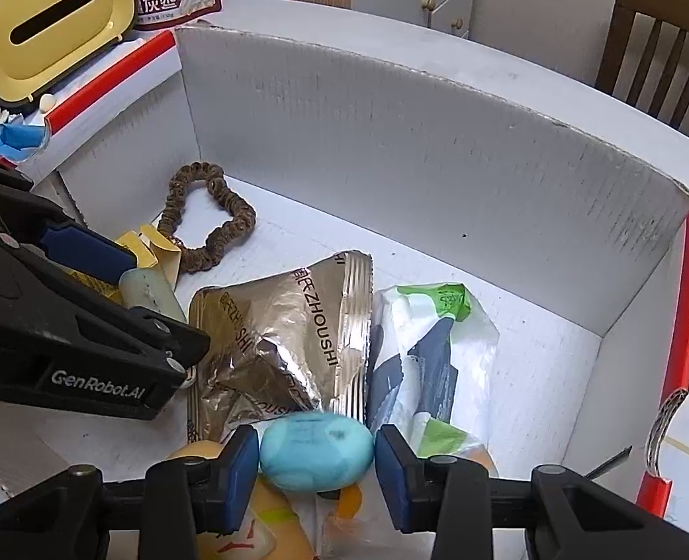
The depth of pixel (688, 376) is 4.7 inches.
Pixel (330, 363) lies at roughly 7.6 inches from the camera.
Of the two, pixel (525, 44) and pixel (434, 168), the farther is pixel (525, 44).
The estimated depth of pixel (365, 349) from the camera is 7.8 inches.
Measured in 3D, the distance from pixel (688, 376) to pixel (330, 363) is 5.2 inches.
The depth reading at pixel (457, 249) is 10.2 inches.
